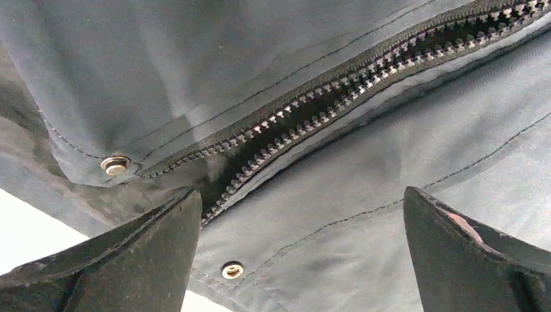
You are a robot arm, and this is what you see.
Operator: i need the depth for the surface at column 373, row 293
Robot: 0.239 m
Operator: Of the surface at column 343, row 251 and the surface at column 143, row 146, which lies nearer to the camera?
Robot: The surface at column 143, row 146
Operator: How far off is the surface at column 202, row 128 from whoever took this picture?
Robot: 0.136 m
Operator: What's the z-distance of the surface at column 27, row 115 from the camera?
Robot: 0.128 m
